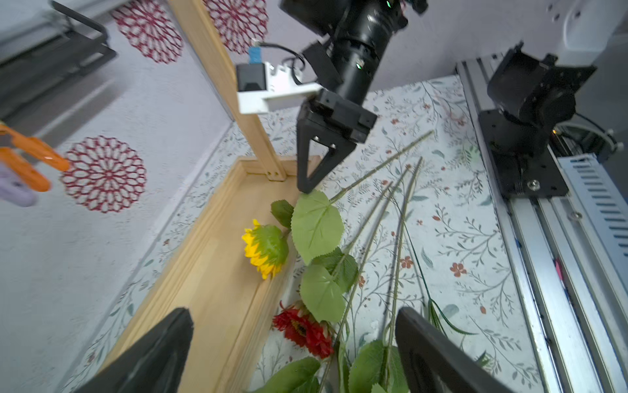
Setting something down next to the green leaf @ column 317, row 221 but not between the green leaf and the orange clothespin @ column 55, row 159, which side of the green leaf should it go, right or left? right
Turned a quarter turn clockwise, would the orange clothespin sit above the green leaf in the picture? yes
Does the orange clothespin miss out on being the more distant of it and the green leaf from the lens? no
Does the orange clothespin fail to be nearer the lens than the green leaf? yes
